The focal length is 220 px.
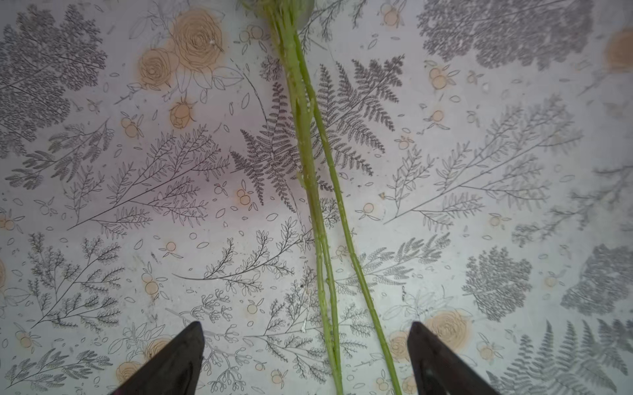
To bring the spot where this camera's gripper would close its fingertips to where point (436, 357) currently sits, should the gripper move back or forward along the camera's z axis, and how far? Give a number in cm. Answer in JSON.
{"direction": "back", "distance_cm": 2.2}

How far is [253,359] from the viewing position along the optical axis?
205mm

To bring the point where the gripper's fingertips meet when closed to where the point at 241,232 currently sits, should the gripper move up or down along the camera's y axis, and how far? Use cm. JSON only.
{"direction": "up", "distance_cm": 2.8}

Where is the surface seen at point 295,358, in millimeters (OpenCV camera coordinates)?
(-13, 133, 204)

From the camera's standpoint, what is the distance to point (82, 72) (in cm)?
18.0

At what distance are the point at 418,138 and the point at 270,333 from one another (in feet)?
0.67

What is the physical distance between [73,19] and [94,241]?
0.17 m

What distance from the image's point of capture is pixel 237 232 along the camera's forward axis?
19.2 cm

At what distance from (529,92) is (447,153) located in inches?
2.98

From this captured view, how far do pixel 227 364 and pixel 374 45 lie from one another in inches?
11.33

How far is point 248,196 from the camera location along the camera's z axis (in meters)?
0.19

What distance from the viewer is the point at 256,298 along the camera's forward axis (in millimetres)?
198

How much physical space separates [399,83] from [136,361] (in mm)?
329

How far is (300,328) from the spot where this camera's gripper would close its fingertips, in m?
0.12

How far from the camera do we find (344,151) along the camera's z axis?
18.3cm

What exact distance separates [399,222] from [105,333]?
284 mm

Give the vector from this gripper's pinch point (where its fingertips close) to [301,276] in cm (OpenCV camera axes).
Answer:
(-0.7, 0.9, 10.0)

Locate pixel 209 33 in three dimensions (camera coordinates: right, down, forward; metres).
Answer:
(-0.078, -0.127, 0.175)

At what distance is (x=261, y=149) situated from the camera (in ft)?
0.60

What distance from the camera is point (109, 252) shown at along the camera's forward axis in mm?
197

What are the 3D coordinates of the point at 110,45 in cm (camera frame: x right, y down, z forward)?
(-15.9, -12.1, 17.7)

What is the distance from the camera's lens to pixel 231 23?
0.17 metres

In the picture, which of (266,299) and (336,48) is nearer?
(336,48)
